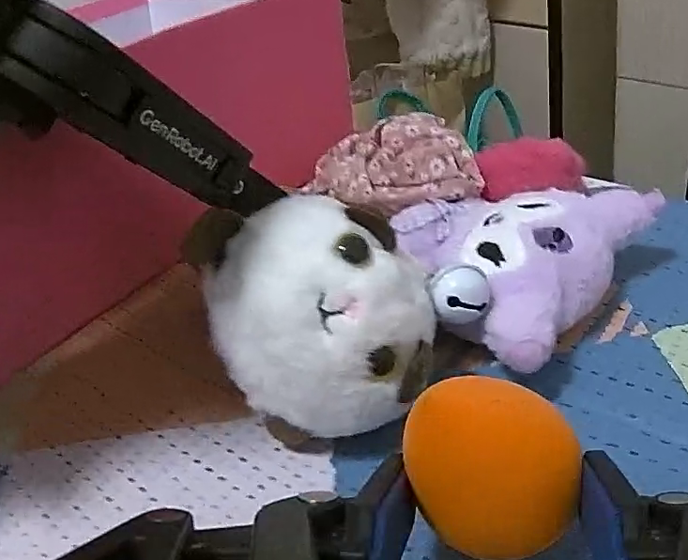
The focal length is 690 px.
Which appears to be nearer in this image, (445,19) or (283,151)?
(283,151)

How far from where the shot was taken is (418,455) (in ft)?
0.417

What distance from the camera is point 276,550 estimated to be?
85 millimetres

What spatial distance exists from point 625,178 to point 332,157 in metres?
0.838

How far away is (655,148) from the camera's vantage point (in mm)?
992

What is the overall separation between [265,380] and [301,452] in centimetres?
3.5

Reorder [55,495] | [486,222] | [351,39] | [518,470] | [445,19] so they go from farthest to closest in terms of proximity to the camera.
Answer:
[351,39], [445,19], [486,222], [55,495], [518,470]

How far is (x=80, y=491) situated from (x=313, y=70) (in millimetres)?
252

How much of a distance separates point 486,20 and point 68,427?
117.2cm

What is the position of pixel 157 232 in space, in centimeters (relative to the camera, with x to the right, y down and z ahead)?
(-9.0, -2.3, 32.6)

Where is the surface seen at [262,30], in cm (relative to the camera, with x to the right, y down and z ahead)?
(-4.5, -12.5, 33.9)

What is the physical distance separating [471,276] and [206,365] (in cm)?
11.0

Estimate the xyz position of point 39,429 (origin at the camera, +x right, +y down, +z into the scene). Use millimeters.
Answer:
(-121, 55, 250)

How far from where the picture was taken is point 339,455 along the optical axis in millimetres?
216

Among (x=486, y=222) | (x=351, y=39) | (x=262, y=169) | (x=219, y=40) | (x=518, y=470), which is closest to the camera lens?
(x=518, y=470)

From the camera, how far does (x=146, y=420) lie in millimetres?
246

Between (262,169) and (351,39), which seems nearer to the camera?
(262,169)

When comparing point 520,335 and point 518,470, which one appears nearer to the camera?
point 518,470

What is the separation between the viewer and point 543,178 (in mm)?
286

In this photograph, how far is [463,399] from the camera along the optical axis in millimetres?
127

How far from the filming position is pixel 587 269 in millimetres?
232

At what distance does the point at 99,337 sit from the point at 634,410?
0.724 ft

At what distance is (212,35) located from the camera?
12.46 inches
